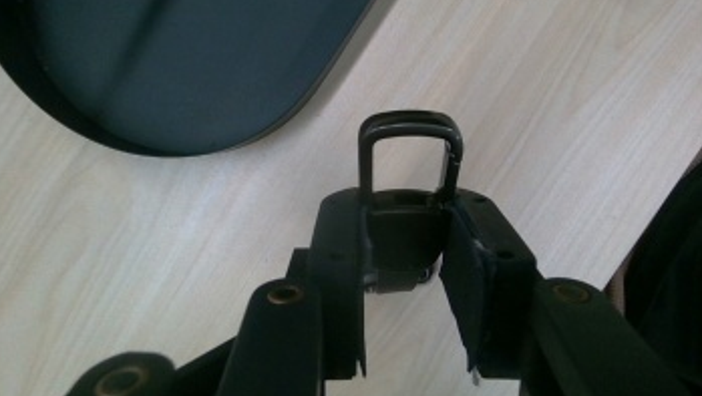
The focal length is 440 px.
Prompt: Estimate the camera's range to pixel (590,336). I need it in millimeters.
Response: About 61 mm

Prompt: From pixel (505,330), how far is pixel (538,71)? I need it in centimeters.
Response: About 18.0 cm

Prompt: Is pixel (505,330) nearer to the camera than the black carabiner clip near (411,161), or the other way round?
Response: Pixel (505,330)

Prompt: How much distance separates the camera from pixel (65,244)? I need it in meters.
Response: About 0.220 m

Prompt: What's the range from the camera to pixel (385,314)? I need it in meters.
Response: About 0.231 m

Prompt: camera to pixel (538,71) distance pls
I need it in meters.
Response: About 0.219 m

